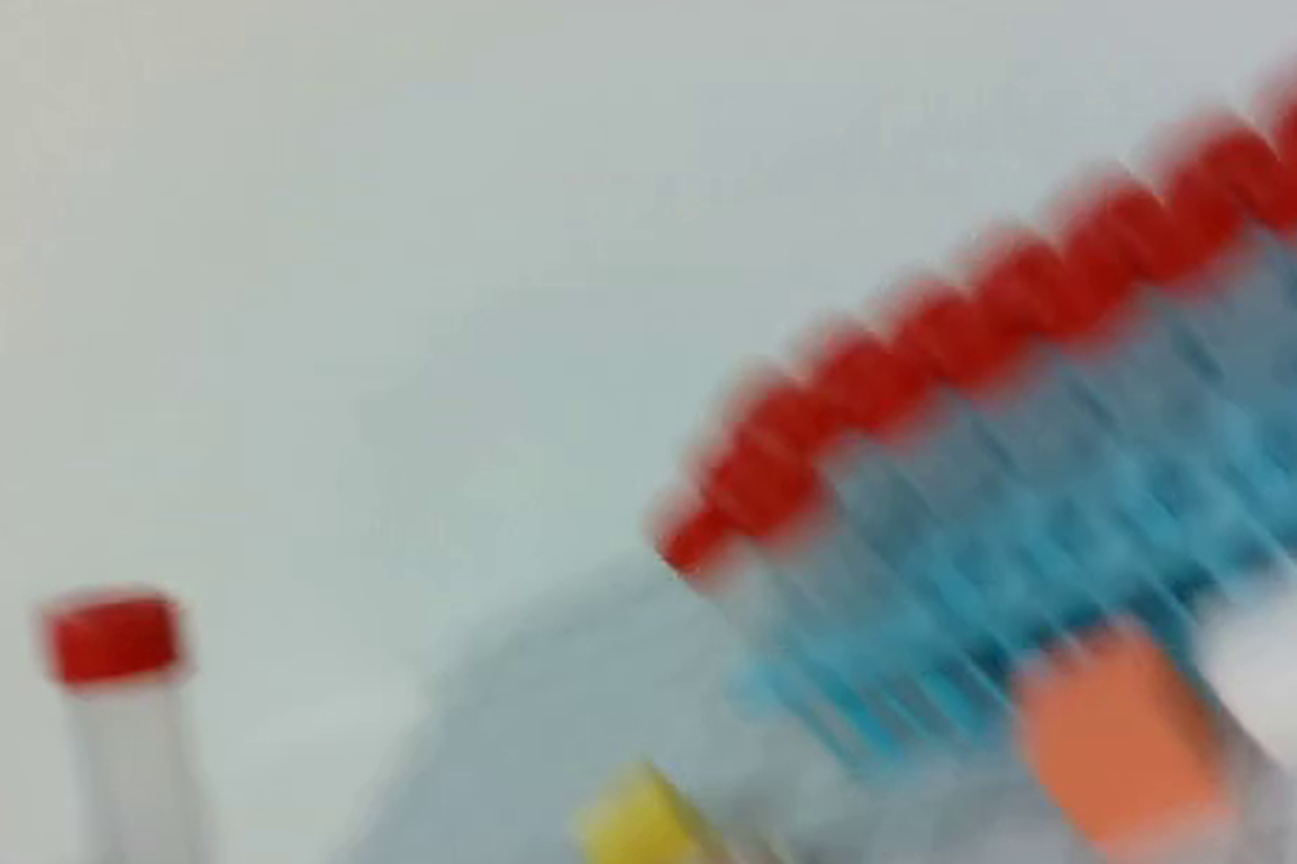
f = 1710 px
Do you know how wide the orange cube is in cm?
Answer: 4.7cm.
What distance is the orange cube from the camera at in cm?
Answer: 42.0cm.
